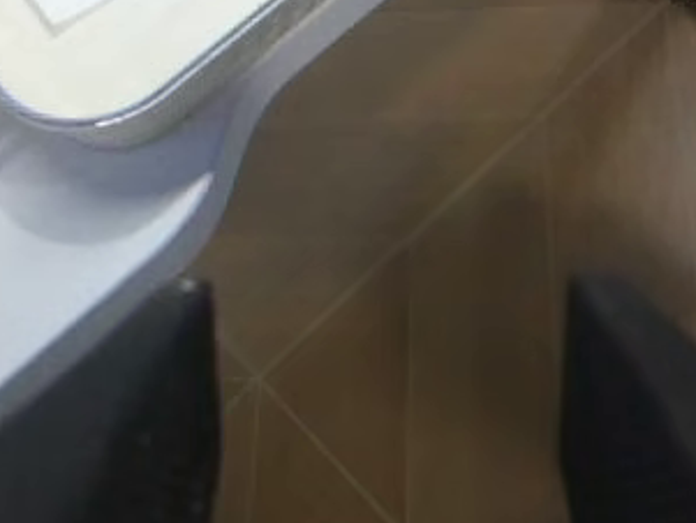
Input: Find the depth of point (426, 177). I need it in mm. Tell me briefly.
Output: Approximately 1236 mm.
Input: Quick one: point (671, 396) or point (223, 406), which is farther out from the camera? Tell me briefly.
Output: Point (223, 406) is further.
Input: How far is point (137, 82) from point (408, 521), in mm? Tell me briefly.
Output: I get 837 mm.
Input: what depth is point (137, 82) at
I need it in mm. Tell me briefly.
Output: Maybe 301 mm.
